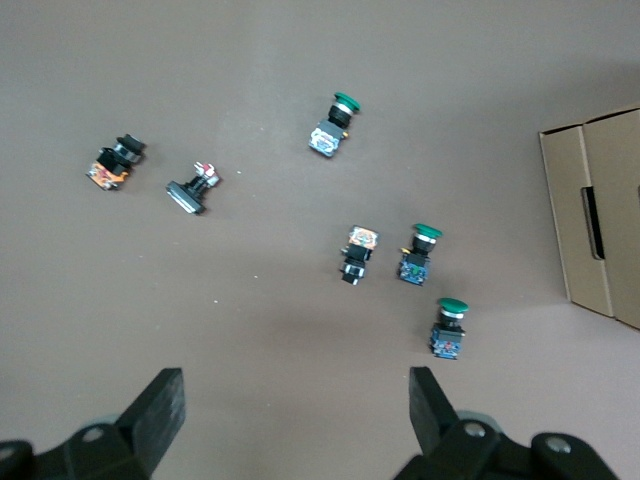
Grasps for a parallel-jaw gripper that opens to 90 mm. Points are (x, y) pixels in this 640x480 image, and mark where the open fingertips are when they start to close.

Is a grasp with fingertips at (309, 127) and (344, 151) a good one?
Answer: Yes

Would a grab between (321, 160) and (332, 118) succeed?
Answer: No

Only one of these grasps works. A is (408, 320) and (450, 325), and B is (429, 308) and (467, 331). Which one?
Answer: B

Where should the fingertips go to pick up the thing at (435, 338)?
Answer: [[426, 322], [467, 330]]

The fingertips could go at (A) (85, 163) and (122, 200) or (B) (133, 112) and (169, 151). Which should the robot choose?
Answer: A

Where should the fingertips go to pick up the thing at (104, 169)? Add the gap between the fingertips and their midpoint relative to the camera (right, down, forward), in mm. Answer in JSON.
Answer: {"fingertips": [[94, 143], [145, 179]], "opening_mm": 83, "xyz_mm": [-272, -108, 517]}

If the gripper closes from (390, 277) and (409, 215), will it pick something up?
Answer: No

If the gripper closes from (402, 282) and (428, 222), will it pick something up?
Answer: Yes

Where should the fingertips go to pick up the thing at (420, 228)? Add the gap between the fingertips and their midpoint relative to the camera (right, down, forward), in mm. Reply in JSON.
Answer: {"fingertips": [[396, 247], [434, 258]], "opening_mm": 55, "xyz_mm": [127, 16, 528]}

